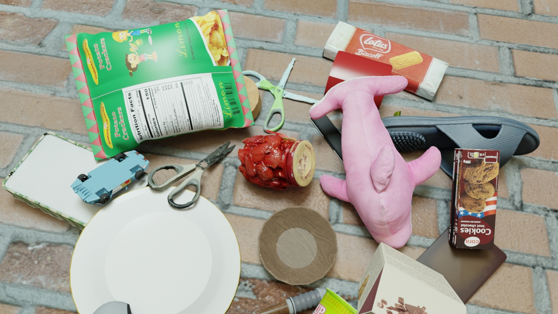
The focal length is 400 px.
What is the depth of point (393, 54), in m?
0.73
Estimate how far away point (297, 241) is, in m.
0.58
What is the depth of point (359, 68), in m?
0.65
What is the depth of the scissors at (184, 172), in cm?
62.9
